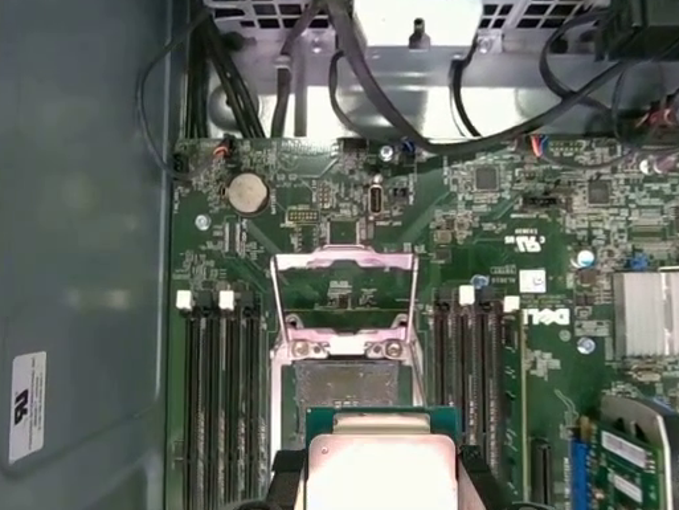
### Could you check if the cpu at (379, 506) is closer to the camera than 20 centimeters? True or false?
True

### Could you check if the spot at pixel (661, 31) is closer to the camera than 10 centimeters? True or false?
False

### Could you check if the spot at pixel (642, 456) is closer to the camera than 40 centimeters? True or false?
True

### Could you check if the spot at pixel (244, 274) is closer to the camera than 50 centimeters? True or false?
True

